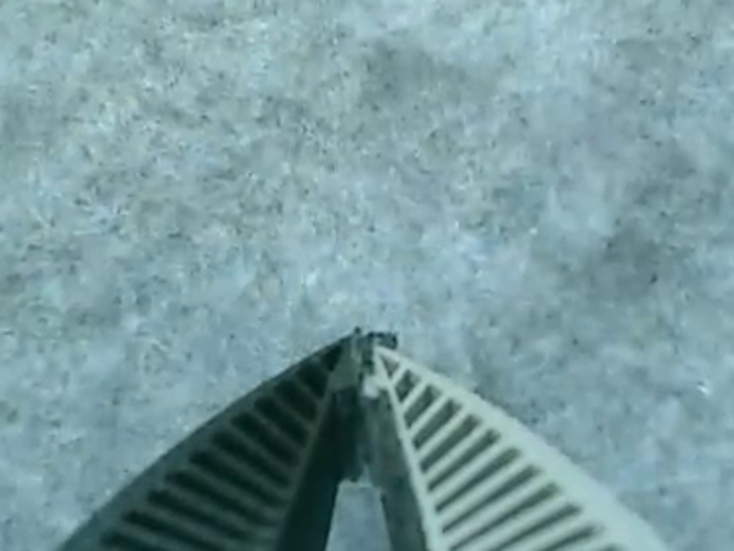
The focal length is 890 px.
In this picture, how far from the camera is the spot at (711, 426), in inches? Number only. 5.2
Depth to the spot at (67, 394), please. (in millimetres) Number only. 155
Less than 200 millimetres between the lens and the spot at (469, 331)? Yes
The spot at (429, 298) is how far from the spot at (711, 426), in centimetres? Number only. 4.6
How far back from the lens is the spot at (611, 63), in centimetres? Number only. 13.6
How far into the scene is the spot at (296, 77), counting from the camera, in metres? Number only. 0.147
